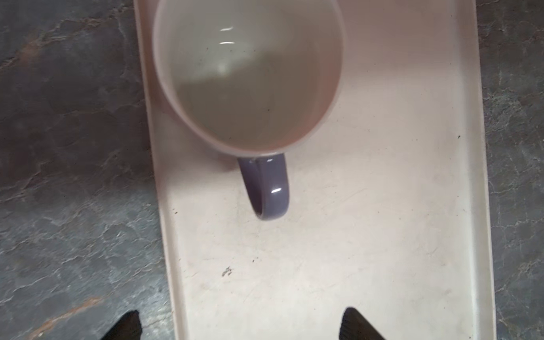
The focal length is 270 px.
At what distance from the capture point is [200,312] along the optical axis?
196 mm

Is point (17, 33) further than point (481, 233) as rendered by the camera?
No

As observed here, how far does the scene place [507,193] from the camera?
0.915 ft

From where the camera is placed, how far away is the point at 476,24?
0.24 meters

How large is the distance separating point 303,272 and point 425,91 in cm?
17.7

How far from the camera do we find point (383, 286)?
9.43 inches

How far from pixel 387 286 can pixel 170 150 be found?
0.685ft

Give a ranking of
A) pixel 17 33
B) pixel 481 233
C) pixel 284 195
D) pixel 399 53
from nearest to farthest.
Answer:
pixel 284 195 < pixel 17 33 < pixel 399 53 < pixel 481 233

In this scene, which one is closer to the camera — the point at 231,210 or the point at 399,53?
the point at 231,210

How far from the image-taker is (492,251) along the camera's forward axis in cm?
27.6

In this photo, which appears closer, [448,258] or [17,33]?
[17,33]

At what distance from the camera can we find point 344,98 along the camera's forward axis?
8.87 inches

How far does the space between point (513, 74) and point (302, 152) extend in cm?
21.9

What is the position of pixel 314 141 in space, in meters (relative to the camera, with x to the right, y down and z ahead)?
(0.032, -0.021, 0.219)

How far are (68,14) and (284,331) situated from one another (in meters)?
0.27

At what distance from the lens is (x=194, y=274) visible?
19.4cm

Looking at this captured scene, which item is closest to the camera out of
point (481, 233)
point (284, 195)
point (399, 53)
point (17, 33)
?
point (284, 195)

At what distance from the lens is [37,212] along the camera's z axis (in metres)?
0.17

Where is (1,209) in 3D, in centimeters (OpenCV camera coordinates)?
(-18.3, 2.5, 15.9)

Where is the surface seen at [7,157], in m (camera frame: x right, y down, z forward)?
(-0.179, -0.008, 0.160)

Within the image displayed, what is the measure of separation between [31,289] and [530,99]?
17.60 inches

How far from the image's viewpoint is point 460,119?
0.844ft

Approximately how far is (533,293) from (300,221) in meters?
0.25
